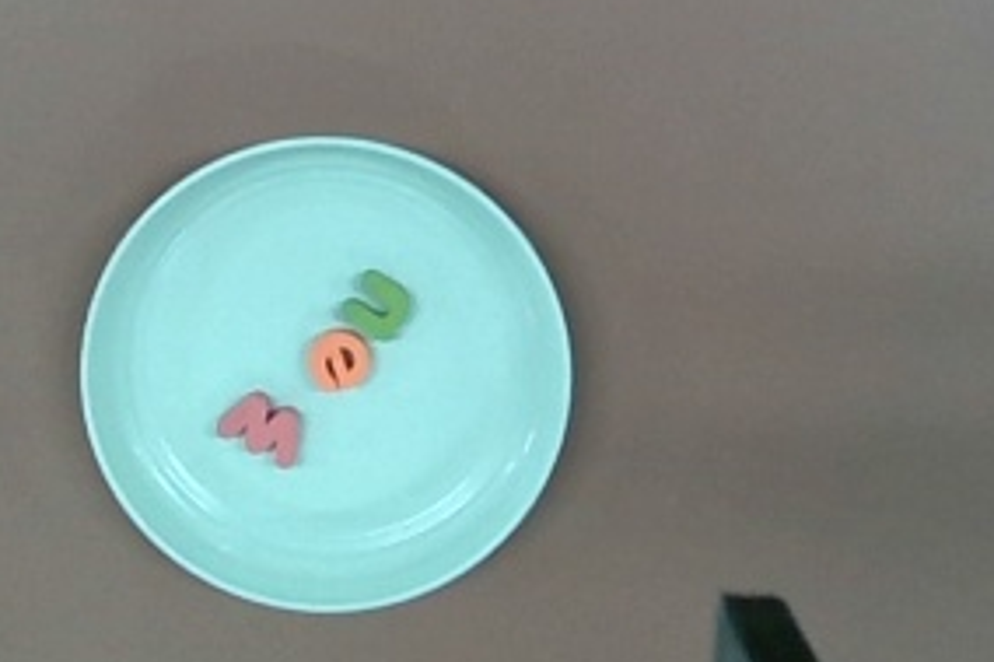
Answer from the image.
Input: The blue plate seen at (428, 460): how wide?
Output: About 198 millimetres.
